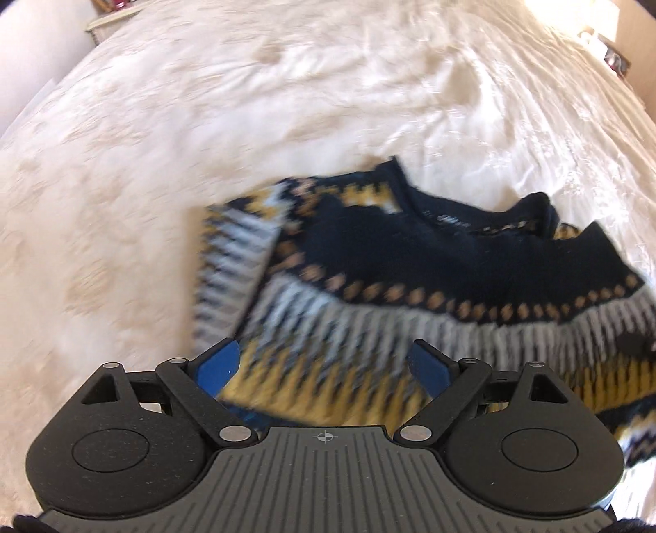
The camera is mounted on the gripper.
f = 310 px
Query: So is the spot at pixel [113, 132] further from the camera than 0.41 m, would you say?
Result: no
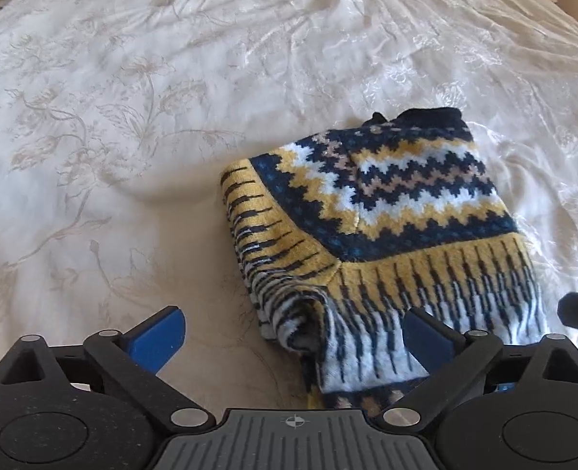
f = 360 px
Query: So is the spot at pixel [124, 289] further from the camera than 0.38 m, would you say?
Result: no
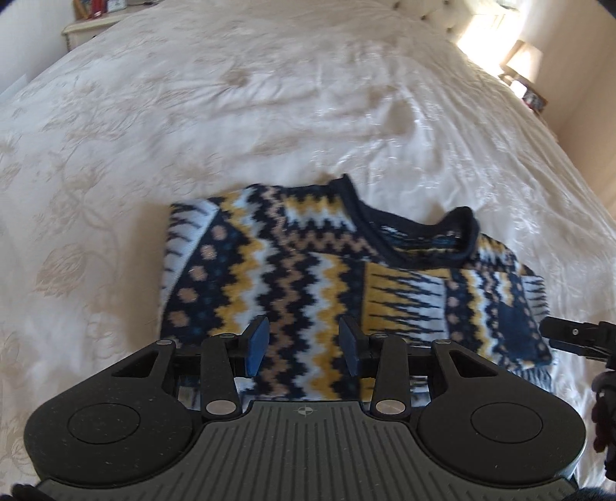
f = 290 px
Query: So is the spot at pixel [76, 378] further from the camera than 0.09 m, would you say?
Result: yes
